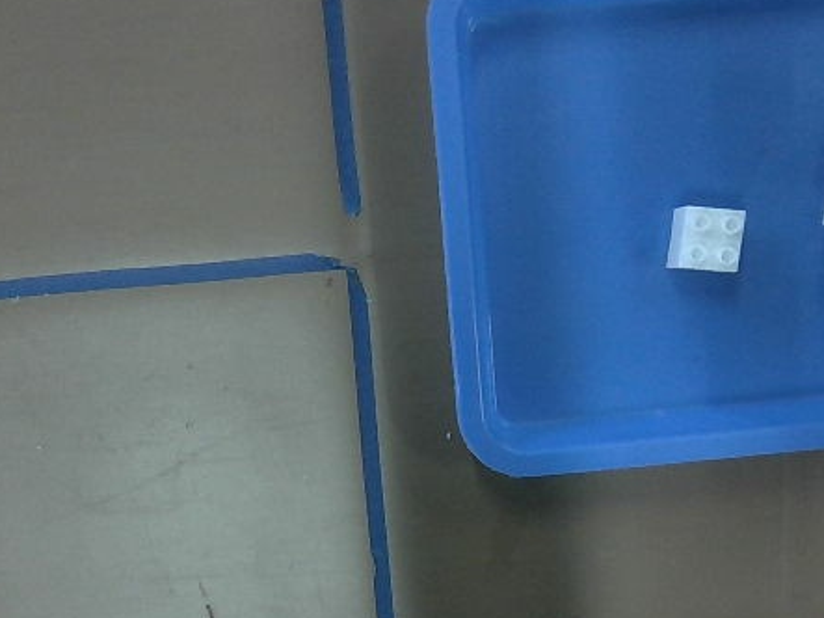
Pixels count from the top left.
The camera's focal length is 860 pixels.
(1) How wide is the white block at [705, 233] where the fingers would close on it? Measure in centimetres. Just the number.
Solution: 3.7
